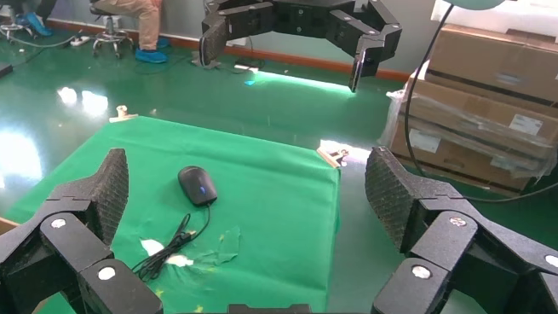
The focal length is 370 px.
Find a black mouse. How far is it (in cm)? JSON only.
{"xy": [197, 186], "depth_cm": 73.6}
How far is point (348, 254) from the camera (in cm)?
156.8
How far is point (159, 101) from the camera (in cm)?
268.0
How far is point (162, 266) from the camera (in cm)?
60.7
